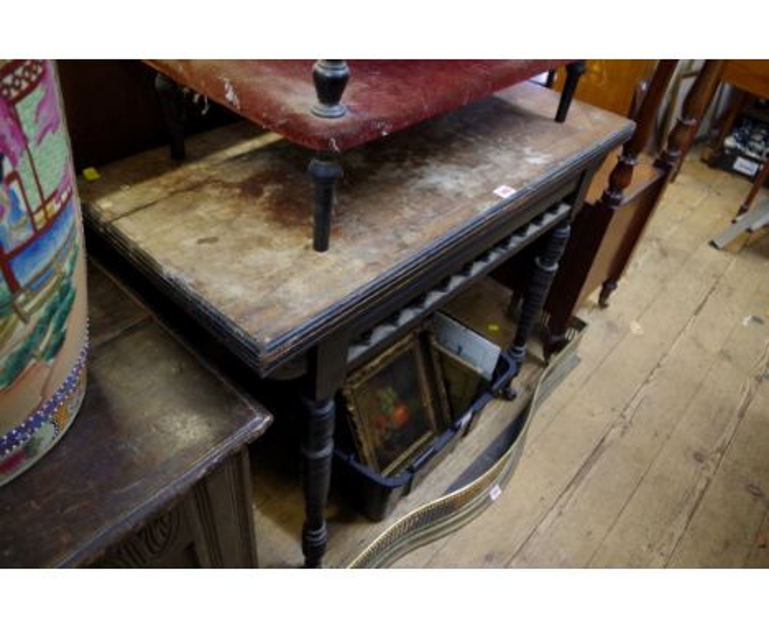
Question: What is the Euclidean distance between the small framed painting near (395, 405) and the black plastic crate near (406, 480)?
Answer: Approx. 0.20 m

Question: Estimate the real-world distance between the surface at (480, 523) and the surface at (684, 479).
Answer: Approx. 0.56 m

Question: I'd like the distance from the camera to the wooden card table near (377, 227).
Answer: Approx. 1.44 m

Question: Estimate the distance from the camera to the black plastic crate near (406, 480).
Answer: Approx. 1.85 m

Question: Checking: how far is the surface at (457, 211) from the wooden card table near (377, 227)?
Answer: Approx. 0.15 m

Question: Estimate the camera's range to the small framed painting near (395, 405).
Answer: Approx. 1.99 m

